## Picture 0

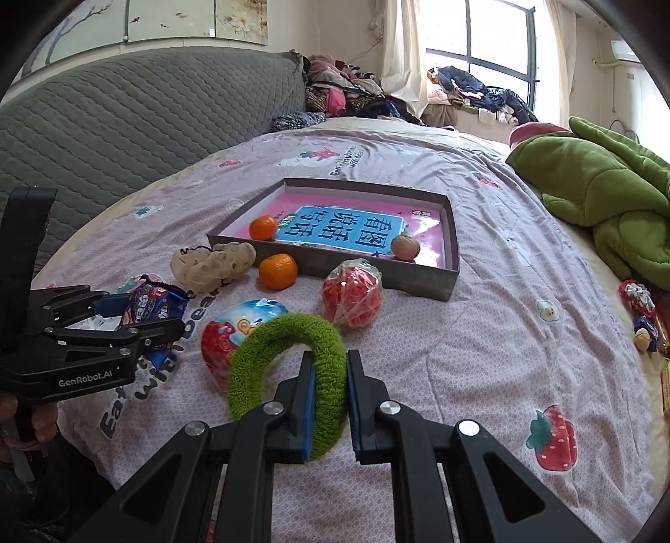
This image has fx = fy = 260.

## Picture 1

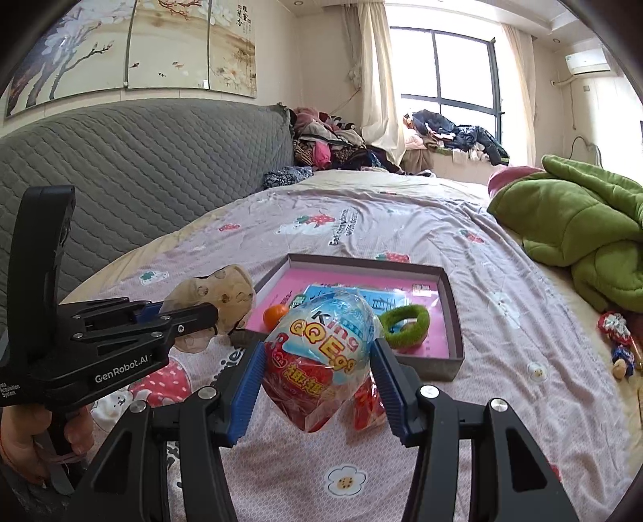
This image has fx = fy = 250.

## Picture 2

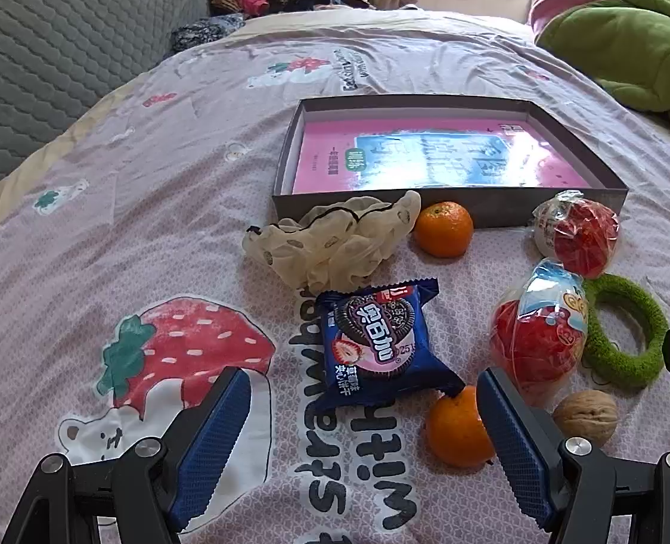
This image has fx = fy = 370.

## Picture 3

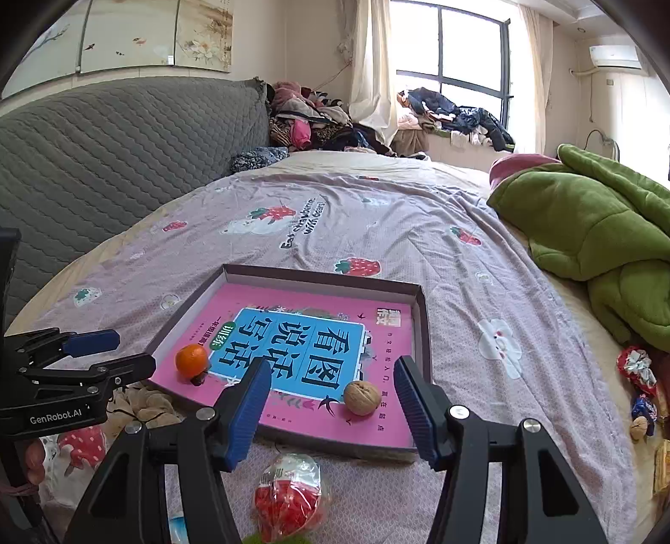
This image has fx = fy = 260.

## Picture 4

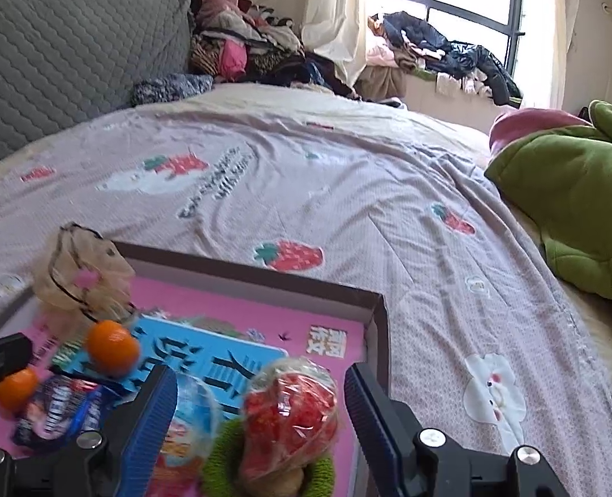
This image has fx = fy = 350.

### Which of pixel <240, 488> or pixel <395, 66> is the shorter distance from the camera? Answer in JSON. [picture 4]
{"result": "pixel <240, 488>"}

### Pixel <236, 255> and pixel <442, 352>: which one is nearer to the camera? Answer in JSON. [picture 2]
{"result": "pixel <442, 352>"}

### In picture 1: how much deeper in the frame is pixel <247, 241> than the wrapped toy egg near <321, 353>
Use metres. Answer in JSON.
{"result_m": 0.506}

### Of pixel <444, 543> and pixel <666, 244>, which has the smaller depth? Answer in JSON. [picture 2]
{"result": "pixel <444, 543>"}

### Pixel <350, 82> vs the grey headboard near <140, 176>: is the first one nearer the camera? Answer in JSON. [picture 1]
{"result": false}

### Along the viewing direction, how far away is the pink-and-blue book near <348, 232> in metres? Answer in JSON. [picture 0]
{"result_m": 0.341}

